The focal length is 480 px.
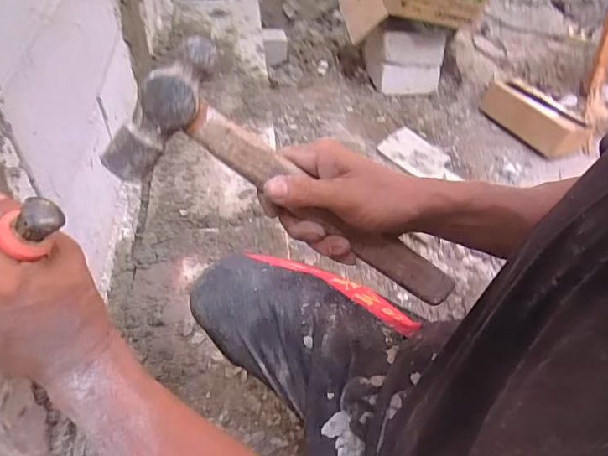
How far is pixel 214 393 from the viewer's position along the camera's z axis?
30.46 inches

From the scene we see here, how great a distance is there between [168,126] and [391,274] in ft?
0.703

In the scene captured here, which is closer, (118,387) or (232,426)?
(118,387)

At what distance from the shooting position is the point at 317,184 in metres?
0.354

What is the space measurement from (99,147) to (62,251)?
0.631 metres

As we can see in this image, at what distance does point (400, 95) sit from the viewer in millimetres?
1486

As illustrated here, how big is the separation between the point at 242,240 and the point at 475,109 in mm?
955

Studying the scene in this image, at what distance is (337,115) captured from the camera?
4.523 feet

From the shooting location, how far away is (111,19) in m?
1.051

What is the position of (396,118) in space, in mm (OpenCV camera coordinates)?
(277, -327, 1427)

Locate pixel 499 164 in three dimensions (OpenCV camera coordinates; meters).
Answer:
(0.562, -0.182, 1.356)

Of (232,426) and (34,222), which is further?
(232,426)

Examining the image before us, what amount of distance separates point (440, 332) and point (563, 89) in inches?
55.47

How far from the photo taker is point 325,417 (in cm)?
52.8

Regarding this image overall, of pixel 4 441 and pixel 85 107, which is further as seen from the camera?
pixel 85 107

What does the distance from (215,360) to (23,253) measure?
55.9cm

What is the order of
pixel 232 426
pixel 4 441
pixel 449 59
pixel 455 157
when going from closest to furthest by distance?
1. pixel 4 441
2. pixel 232 426
3. pixel 455 157
4. pixel 449 59

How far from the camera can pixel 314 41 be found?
1.868 metres

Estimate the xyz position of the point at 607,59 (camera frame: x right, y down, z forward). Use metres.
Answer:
(1.025, -0.567, 1.570)

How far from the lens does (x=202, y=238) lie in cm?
101.7

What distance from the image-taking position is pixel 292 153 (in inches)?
14.73

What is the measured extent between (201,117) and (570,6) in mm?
2022

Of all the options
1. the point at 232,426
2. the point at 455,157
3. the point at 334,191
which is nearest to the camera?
the point at 334,191
